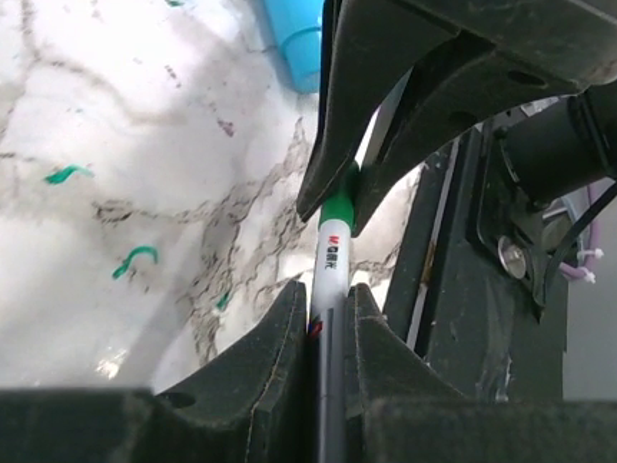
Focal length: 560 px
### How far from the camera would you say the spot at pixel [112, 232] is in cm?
19.1 cm

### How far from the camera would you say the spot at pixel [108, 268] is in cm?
18.6 cm

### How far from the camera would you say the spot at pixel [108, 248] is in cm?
18.8 cm

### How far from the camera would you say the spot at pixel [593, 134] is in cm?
34.5 cm

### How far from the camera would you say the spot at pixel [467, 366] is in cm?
29.5 cm

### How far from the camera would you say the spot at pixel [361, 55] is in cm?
12.6 cm

